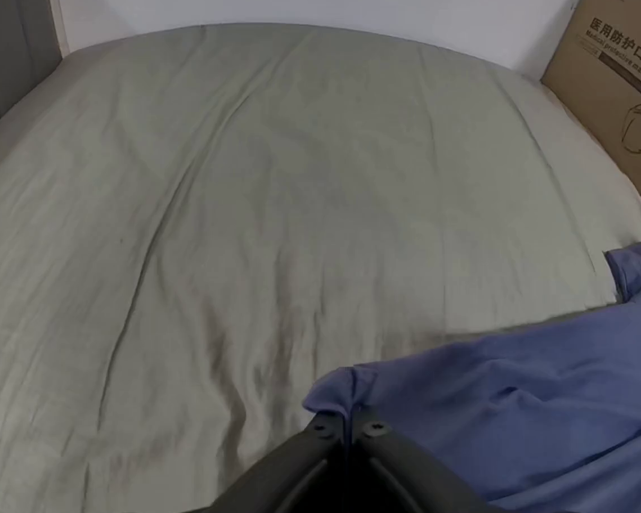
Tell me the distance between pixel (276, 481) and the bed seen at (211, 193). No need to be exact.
About 28 centimetres apart.
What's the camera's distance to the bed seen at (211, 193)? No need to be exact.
The camera is 30 centimetres from the bed seen at (211, 193).
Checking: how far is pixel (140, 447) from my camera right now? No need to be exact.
17 centimetres or so.
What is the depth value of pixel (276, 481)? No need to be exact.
Approximately 6 centimetres.
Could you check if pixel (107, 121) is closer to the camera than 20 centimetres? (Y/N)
N.
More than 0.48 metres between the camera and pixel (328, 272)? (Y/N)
N.
